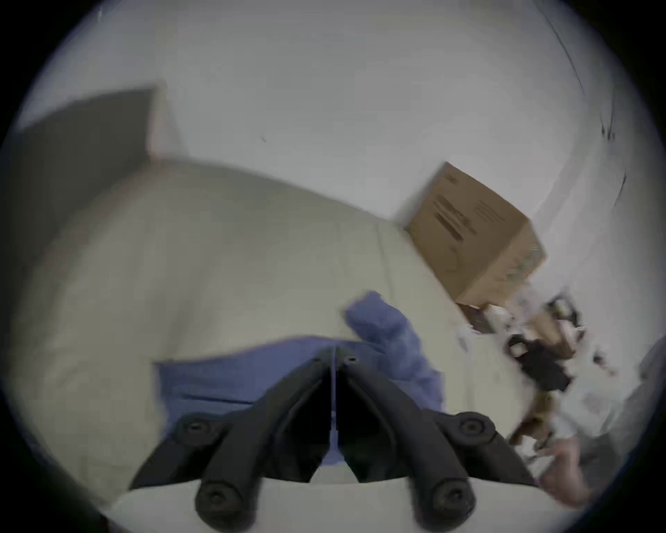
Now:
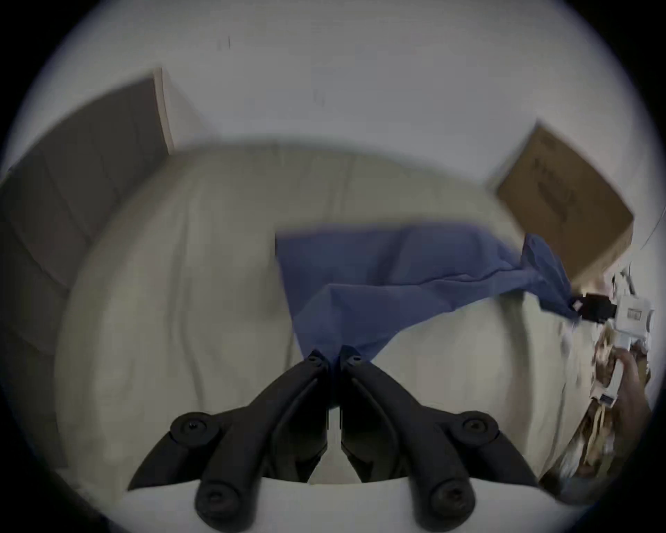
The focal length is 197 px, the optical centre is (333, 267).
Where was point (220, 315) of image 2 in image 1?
[175, 260]
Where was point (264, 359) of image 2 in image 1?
[193, 281]
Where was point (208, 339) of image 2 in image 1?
[165, 269]
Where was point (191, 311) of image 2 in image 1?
[159, 256]
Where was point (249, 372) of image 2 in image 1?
[183, 286]
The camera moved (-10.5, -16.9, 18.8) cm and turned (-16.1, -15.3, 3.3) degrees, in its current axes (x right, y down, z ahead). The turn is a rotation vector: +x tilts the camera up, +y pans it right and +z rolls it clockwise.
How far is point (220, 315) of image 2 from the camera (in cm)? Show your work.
Same point in image 1: (175, 260)
Lens distortion: too large to triangulate
Depth ≈ 22.4 cm
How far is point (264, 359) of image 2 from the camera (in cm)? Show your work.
Same point in image 1: (193, 281)
Lens distortion: too large to triangulate
Depth ≈ 20.6 cm
